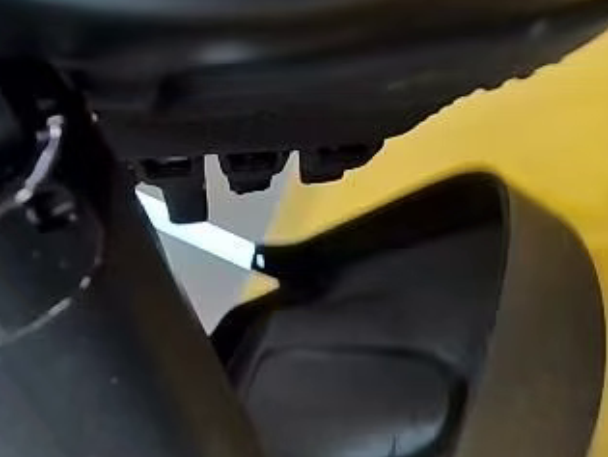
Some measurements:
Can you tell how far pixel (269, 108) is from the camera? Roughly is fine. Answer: 7 cm
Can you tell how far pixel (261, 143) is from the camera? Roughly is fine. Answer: 8 cm
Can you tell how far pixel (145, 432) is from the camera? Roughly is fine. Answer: 5 cm
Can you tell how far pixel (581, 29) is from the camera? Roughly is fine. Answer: 7 cm
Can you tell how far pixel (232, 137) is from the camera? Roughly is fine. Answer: 8 cm
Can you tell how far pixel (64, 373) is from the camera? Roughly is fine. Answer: 5 cm
